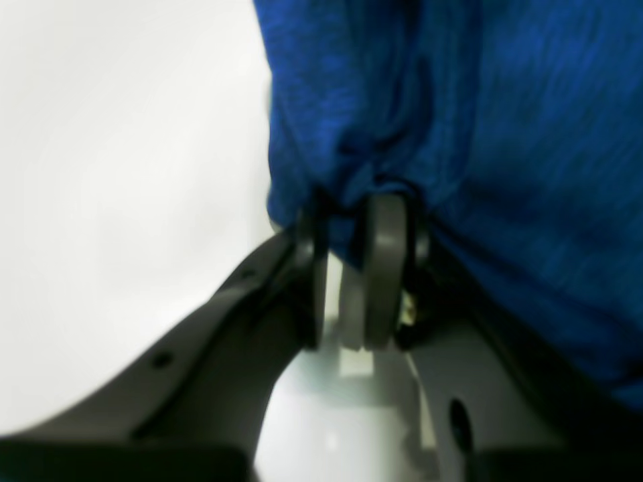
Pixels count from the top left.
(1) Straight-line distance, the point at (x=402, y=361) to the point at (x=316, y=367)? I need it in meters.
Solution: approximately 0.034 m
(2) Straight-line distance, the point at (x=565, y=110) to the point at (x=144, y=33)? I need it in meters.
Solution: approximately 0.149 m
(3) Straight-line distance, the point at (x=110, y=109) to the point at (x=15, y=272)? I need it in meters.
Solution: approximately 0.068 m
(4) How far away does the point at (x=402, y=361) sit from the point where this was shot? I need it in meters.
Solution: approximately 0.143 m
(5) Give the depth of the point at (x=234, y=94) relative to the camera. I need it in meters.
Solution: approximately 0.136 m
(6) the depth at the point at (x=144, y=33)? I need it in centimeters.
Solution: approximately 13.4 cm
